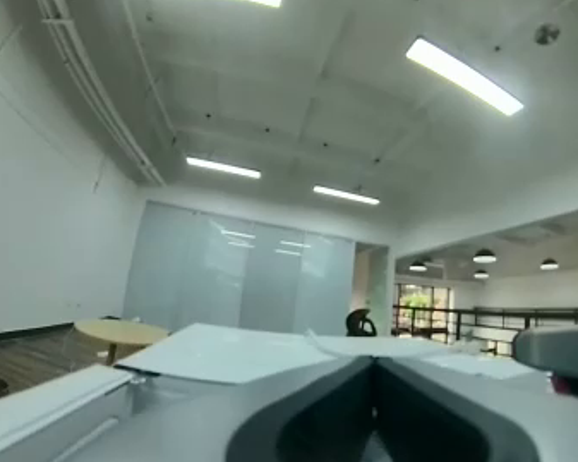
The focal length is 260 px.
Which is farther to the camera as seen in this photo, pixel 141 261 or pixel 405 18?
pixel 141 261

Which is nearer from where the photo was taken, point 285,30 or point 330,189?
point 285,30

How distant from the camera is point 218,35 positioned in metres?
2.56

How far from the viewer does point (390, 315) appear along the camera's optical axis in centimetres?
466.9

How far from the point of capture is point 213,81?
3.31m

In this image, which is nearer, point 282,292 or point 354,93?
point 354,93

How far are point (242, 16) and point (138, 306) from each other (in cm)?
458.1

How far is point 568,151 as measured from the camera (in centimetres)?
159.6

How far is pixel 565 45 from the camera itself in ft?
3.89

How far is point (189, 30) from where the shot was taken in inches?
99.47

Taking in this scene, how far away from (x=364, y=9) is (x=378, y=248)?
448.0cm

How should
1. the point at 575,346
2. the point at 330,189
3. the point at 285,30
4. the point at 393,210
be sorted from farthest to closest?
the point at 393,210
the point at 330,189
the point at 285,30
the point at 575,346

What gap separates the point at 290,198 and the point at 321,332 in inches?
104.30

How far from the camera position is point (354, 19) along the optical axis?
6.662ft

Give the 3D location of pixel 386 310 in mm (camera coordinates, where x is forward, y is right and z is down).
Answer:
(4728, 1882, 1600)

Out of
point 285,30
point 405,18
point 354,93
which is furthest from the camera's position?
point 354,93

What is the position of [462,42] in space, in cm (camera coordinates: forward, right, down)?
(179.1, 156.2, -190.6)

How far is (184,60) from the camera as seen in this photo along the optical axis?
3.00 metres

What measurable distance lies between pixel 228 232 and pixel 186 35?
10.501 feet

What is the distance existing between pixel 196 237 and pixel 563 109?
582.7cm

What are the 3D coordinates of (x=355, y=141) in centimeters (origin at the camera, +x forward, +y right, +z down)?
(398.5, 104.2, -147.6)

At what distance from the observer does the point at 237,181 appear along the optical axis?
5124mm

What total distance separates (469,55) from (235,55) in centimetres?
261.9
